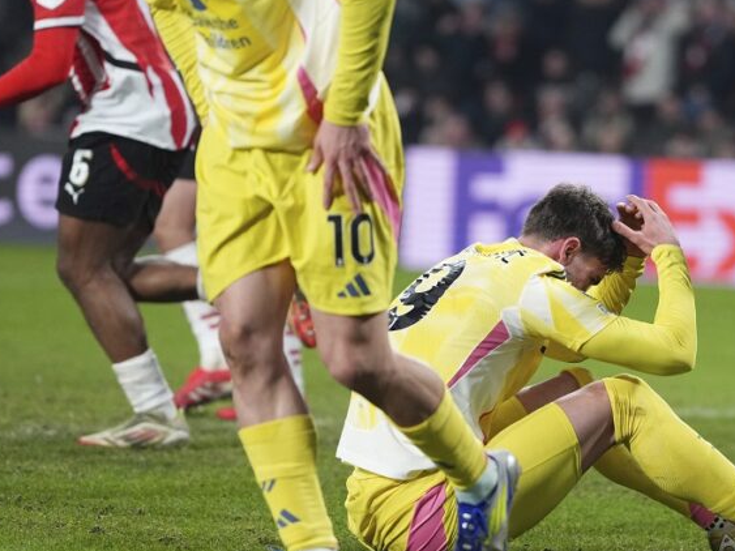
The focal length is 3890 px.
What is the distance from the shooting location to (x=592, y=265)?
34.9 ft

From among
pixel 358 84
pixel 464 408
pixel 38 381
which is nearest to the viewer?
pixel 358 84

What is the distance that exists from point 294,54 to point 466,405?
1541 millimetres

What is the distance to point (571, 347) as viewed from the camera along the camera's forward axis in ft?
33.2

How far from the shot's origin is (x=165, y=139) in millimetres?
14759

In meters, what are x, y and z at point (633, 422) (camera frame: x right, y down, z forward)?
(0.71, 0.39, 10.44)

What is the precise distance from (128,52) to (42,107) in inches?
963

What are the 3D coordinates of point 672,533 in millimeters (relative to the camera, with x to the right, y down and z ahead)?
(938, 792, 11954)

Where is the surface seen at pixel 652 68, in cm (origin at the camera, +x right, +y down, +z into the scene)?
(272, -198, 3717)

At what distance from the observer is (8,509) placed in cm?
1177

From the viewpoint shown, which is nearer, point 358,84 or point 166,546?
point 358,84

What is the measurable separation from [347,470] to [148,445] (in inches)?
38.5

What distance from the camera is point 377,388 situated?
9030 millimetres

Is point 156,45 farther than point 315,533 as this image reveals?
Yes

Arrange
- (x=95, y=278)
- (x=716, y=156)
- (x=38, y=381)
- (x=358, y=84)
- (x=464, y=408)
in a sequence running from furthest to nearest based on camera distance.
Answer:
(x=716, y=156)
(x=38, y=381)
(x=95, y=278)
(x=464, y=408)
(x=358, y=84)

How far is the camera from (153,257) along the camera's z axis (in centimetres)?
1578

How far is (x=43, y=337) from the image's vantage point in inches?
881

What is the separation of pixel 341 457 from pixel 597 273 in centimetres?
86

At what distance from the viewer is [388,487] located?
10456mm

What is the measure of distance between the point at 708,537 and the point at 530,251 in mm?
1070

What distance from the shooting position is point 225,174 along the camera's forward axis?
9.25m

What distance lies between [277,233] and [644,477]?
1.98m

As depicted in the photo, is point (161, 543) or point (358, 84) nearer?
point (358, 84)
